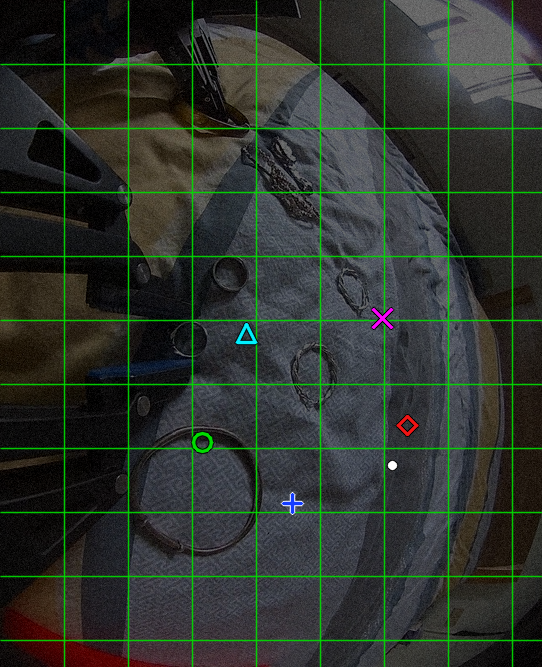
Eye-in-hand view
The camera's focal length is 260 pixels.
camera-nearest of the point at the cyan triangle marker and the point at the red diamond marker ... the point at the cyan triangle marker
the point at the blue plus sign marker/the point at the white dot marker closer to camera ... the point at the blue plus sign marker
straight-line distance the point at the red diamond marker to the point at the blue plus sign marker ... 6.8 inches
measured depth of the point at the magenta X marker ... 8.8 inches
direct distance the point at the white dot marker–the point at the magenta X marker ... 5.6 inches
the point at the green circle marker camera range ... 4.4 inches
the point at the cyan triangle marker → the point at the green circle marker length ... 2.4 inches
